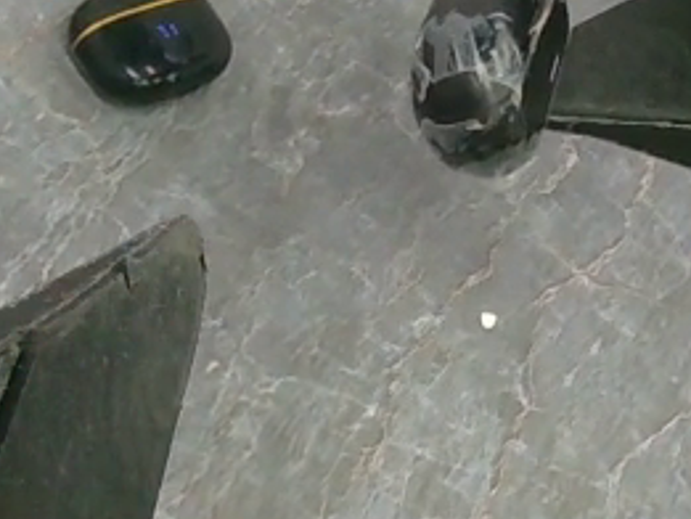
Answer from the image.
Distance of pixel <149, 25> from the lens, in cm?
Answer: 36.7
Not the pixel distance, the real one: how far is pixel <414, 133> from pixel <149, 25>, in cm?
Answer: 11.9
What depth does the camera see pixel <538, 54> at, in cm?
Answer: 21.1
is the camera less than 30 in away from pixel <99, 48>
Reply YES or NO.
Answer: YES.
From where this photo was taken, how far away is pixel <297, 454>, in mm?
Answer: 351
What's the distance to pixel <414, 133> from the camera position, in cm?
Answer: 43.1
